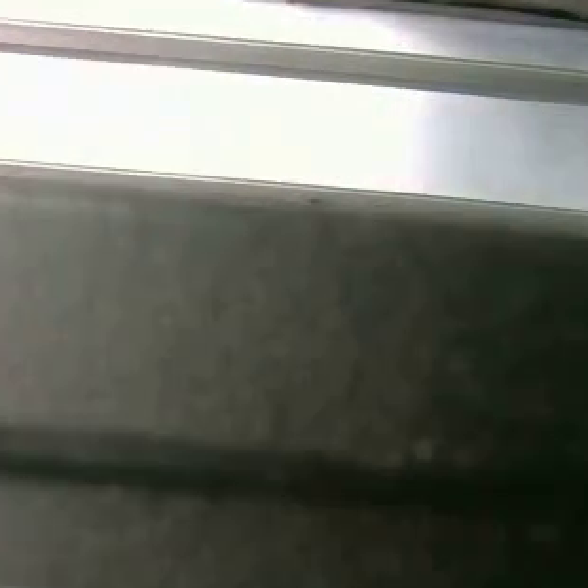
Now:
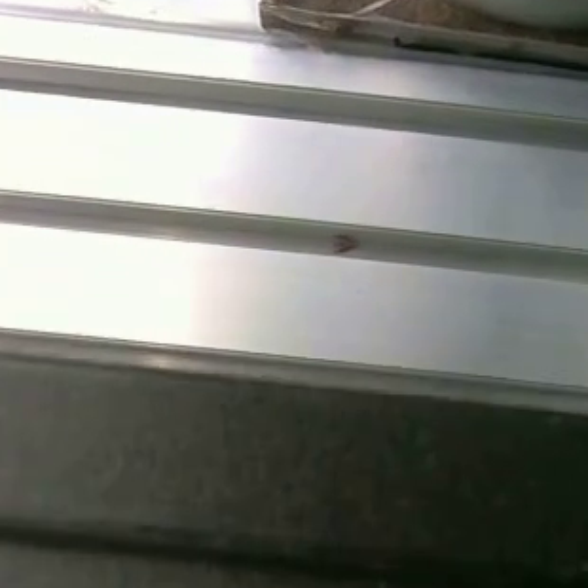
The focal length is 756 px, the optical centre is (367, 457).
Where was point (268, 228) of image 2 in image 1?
[233, 191]
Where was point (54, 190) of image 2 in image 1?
[4, 153]
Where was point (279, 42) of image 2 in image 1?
out of view
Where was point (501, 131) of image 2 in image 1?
[479, 84]
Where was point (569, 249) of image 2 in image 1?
[553, 207]
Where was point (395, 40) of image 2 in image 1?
out of view
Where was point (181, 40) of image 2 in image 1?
out of view
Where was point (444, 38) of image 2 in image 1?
out of view
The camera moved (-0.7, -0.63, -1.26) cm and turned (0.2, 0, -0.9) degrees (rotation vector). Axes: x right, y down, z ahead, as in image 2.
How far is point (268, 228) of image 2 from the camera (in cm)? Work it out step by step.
Match in image 1: (233, 191)
Lens distortion: small
Without the rotation = (233, 191) rotated by (-0.2, 0, 0.9) degrees = (237, 192)
Parallax in y = 192 - 228 = -36 px
Pixels from centre = 192 - 457 = -265 px
Depth = (focal length × move down - pixels from centre × move ahead) / parallax = (756 × (-0.63) - (-265) × (-1.26)) / (-36) = (-476.28 - 333.9) / (-36) = -810.18 / (-36) = 22.5 cm
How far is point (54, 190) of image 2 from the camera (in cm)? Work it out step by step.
Match in image 1: (4, 153)
Lens distortion: small
Without the rotation = (4, 153) rotated by (-0.2, 0, 0.9) degrees = (9, 150)
Parallax in x = 9 - 54 = -45 px
Pixels from centre = 9 - 367 = -358 px
Depth = (focal length × move right - pixels from centre × move ahead) / parallax = (756 × (-0.7) - (-358) × (-1.26)) / (-45) = (-529.2 - 451.08) / (-45) = -980.28 / (-45) = 21.8 cm
